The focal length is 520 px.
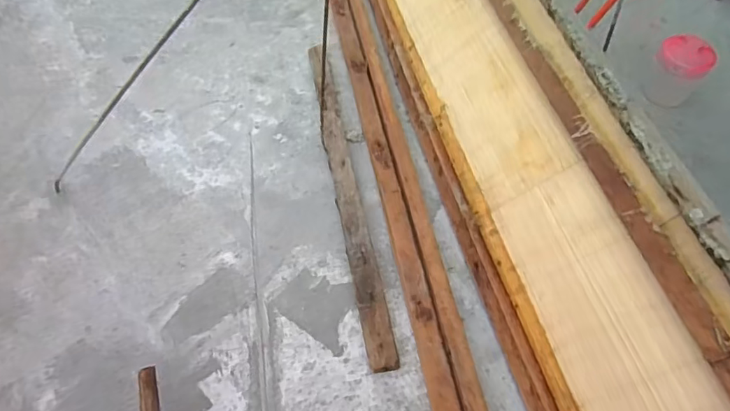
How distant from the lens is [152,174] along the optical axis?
5.421 feet

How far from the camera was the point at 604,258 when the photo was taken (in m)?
1.25

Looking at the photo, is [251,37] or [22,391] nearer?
[22,391]

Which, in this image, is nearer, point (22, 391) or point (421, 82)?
point (22, 391)

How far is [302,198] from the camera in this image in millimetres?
1602

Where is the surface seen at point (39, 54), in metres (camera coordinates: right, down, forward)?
(-1.278, -0.595, 2.035)

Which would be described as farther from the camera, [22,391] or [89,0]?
[89,0]

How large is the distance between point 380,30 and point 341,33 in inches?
5.96

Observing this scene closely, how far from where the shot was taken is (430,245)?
145.0 centimetres

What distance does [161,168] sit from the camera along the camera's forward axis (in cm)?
167.0

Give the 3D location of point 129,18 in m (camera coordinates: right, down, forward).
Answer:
(-0.983, -0.779, 2.159)

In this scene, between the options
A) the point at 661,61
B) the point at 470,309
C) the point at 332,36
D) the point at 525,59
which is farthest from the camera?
the point at 332,36

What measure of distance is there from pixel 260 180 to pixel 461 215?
644 mm

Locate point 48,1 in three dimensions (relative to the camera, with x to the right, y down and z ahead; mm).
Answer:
(-1352, -874, 2214)

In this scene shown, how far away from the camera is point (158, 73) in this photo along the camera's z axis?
1929 mm

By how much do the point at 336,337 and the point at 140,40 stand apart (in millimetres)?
1487

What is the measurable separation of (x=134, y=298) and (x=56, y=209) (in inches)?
16.50

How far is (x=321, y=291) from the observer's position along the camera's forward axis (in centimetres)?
141.9

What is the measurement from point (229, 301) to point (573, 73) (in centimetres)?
115.7

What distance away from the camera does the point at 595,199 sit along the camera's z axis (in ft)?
4.38

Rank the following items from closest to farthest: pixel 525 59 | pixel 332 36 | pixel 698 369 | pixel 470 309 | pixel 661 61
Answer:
1. pixel 698 369
2. pixel 470 309
3. pixel 525 59
4. pixel 661 61
5. pixel 332 36

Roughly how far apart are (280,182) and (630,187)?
3.269ft

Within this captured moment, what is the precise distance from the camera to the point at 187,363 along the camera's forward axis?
4.304ft
